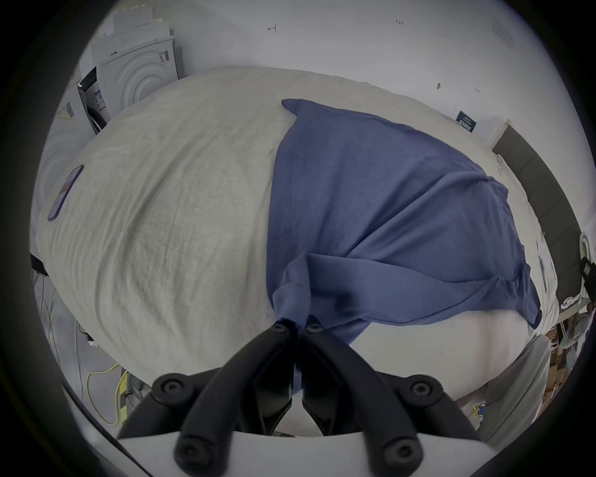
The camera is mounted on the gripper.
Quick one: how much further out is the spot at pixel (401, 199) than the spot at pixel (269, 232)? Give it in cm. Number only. 3.1
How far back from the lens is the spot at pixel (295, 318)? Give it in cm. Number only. 10.5
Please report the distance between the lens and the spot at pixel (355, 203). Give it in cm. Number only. 17.5
